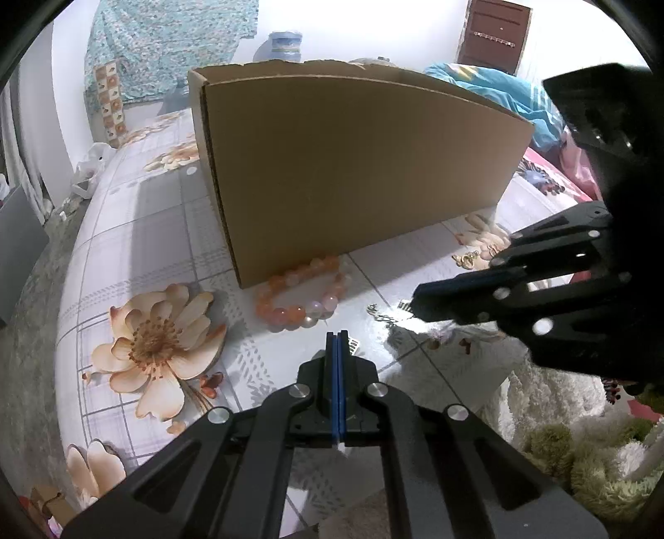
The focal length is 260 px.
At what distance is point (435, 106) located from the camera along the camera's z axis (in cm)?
10.1

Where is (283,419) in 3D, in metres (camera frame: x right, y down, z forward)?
(-0.014, 0.041, 0.066)

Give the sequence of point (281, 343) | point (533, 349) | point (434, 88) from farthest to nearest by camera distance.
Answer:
point (434, 88) > point (281, 343) > point (533, 349)

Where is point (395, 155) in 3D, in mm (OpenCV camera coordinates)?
(33, -65, 120)

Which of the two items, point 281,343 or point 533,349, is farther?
point 281,343

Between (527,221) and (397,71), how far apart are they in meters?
0.274

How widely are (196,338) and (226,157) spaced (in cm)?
9.3

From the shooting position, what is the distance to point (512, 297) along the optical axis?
0.087 metres

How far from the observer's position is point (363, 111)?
0.090 meters

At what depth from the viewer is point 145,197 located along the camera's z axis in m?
0.195

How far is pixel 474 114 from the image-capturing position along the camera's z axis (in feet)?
0.378

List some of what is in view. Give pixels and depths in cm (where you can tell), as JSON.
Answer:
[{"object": "cardboard box", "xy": [352, 166], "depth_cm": 11.3}, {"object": "peach bead bracelet", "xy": [305, 292]}]

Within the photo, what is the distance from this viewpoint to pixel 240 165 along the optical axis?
87mm

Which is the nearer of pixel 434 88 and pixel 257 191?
pixel 257 191

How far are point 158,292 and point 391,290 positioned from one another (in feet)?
0.489

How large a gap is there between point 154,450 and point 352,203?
0.166m

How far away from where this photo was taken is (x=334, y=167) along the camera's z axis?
0.110 meters

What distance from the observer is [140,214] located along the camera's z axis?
178mm
